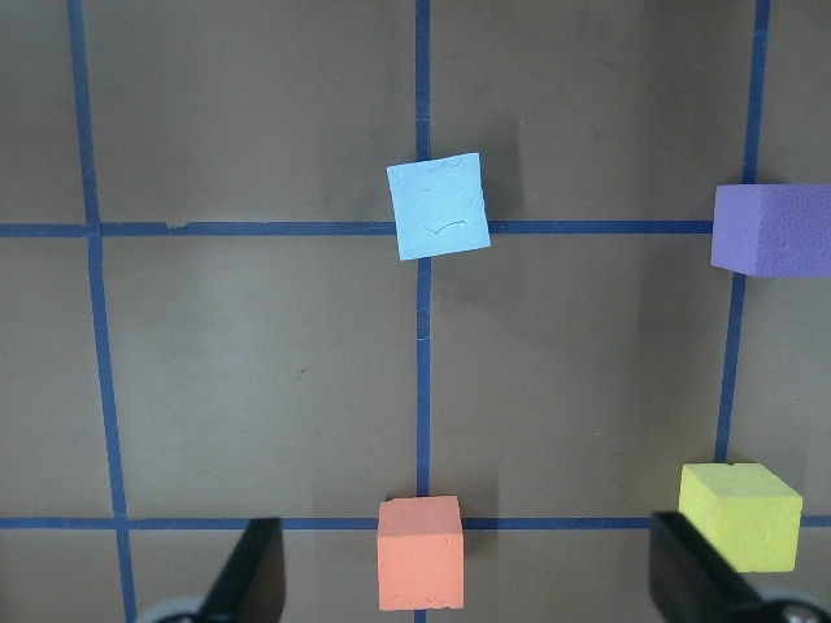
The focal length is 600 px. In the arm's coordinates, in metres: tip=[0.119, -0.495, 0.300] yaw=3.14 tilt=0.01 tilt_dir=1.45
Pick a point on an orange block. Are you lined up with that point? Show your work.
Orange block: at (421, 552)
Where the gripper would land: (435, 339)
Offset right in the picture ≈ -0.015 m
Offset up in the picture ≈ -0.142 m
Picture right, in the arm's axes = (cos(yaw), sin(yaw)) = (cos(3.14), sin(3.14)) = (-1.000, 0.002)
Picture up, in the arm's axes = (-sin(yaw), cos(yaw)) = (-0.002, -1.000)
Move = offset right * picture right + offset up * picture up = -0.015 * (-1.000, 0.002) + (-0.142) * (-0.002, -1.000) = (0.015, 0.142) m
New position = tip + move = (0.119, -0.495) + (0.015, 0.142) = (0.134, -0.353) m
Distance to move = sqrt(0.015^2 + 0.142^2) = 0.143 m
Lined up (within 0.02 m)? 0.143 >= 0.02, so no
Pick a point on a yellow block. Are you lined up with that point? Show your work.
Yellow block: at (738, 517)
Where the gripper would land: (435, 339)
Offset right in the picture ≈ 0.207 m
Offset up in the picture ≈ -0.122 m
Picture right, in the arm's axes = (cos(yaw), sin(yaw)) = (cos(3.14), sin(3.14)) = (-1.000, 0.002)
Picture up, in the arm's axes = (-sin(yaw), cos(yaw)) = (-0.002, -1.000)
Move = offset right * picture right + offset up * picture up = 0.207 * (-1.000, 0.002) + (-0.122) * (-0.002, -1.000) = (-0.207, 0.122) m
New position = tip + move = (0.119, -0.495) + (-0.207, 0.122) = (-0.088, -0.373) m
Distance to move = sqrt((-0.207)^2 + 0.122^2) = 0.240 m
Lined up (within 0.02 m)? 0.240 >= 0.02, so no
